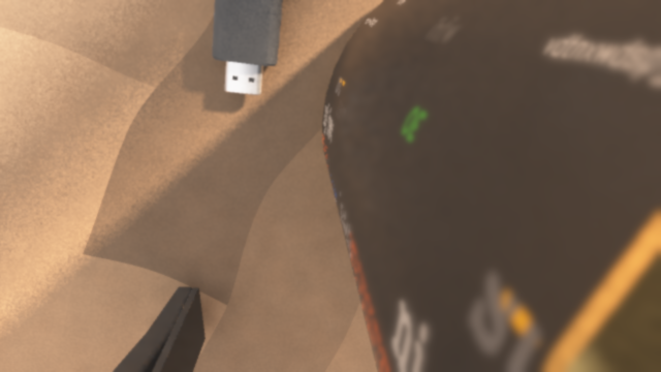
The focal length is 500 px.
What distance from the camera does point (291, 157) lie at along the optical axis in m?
0.125

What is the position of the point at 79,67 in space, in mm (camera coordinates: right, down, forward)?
(-58, -27, 114)

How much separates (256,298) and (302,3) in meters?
0.078

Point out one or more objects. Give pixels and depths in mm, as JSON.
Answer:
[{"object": "can", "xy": [502, 183], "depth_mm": 28}]

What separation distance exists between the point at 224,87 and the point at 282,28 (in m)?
0.019

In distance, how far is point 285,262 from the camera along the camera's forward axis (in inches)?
5.30

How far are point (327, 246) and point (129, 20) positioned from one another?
0.073 metres

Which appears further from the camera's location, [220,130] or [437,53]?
[220,130]

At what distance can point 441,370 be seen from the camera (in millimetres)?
28

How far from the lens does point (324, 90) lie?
0.120 meters

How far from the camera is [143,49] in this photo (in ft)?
0.373

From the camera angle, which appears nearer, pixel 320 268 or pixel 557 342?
pixel 557 342

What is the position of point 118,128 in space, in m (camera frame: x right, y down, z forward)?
(-0.051, -0.014, 0.119)

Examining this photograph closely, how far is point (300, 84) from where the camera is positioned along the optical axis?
0.119 m

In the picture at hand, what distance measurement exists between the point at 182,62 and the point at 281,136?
0.029 meters

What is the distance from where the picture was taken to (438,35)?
0.054 m

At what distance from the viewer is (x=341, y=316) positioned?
0.142m
